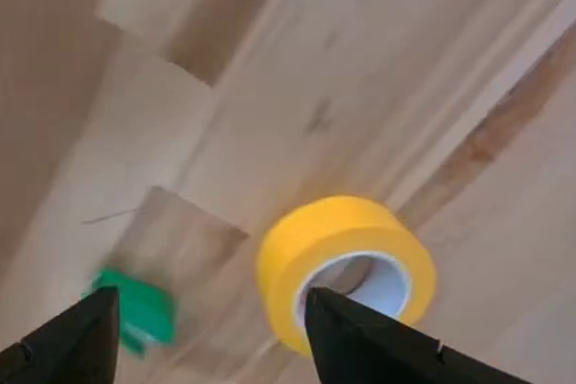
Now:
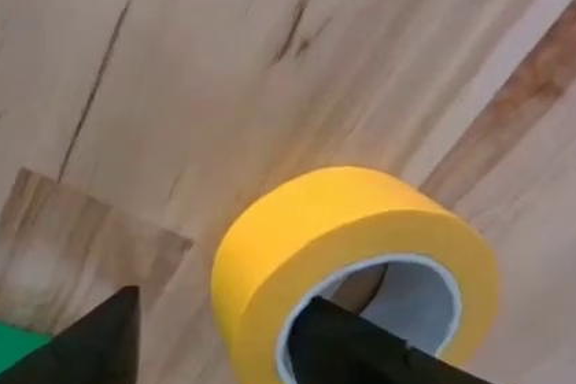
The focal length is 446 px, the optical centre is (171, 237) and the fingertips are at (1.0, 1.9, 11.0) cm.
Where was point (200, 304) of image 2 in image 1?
[248, 276]
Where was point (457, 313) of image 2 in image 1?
[408, 290]
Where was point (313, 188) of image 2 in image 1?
[325, 209]
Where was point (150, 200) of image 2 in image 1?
[227, 208]
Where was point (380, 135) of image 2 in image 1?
[371, 178]
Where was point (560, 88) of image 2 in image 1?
[491, 156]
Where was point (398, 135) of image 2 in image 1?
[383, 178]
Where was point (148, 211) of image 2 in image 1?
[225, 215]
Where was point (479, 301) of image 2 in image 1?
[422, 284]
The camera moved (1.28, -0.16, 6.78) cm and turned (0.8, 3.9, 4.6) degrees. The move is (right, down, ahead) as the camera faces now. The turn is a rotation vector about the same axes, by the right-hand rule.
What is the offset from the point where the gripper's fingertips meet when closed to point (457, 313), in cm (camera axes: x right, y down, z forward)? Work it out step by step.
Match in image 1: (408, 290)
Lens distortion: small
With the camera's turn undone = (408, 290) rotated by (-0.8, -3.9, -4.6) degrees = (374, 277)
Disparity in x = 374 − 457 = -83 px
Pixels from centre = 374 − 171 = 203 px
Depth = (focal length × move right − pixels from centre × move ahead) ÷ disparity = (446 × 1.28 − 203 × 6.78) ÷ (-83) = (570.88 − 1376.34) ÷ (-83) = -805.46 ÷ (-83) = 9.7 cm
Right of the camera = (x − centre x) × depth ÷ focal length = (457 − 171) × 9.7 ÷ 446 = 6.2 cm
Down from the camera = (y − centre y) × depth ÷ focal length = (313 − 237) × 9.7 ÷ 446 = 1.7 cm
From the fingertips = (right, down, depth) − fingertips = (6.2, 1.7, 9.7) − (1.0, 1.9, 11.0) = (5.2, -0.2, -1.3) cm
Would the fingertips close on that exact spot? no
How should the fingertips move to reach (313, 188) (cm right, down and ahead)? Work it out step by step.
Match in image 1: (325, 209)
Lens distortion: small
With the camera's turn undone = (325, 209) rotated by (-0.8, -3.9, -4.6) degrees = (289, 205)
Disparity in x = 289 − 313 = -24 px
Pixels from centre = 289 − 171 = 118 px
Depth = (focal length × move right − pixels from centre × move ahead) ÷ disparity = (446 × 1.28 − 118 × 6.78) ÷ (-24) = (570.88 − 800.04) ÷ (-24) = -229.16 ÷ (-24) = 9.5 cm
Right of the camera = (x − centre x) × depth ÷ focal length = (313 − 171) × 9.5 ÷ 446 = 3.0 cm
Down from the camera = (y − centre y) × depth ÷ focal length = (188 − 237) × 9.5 ÷ 446 = -1.0 cm
From the fingertips = (right, down, depth) − fingertips = (3.0, -1.0, 9.5) − (1.0, 1.9, 11.0) = (2.0, -2.9, -1.5) cm
Would the fingertips close on that exact spot? no
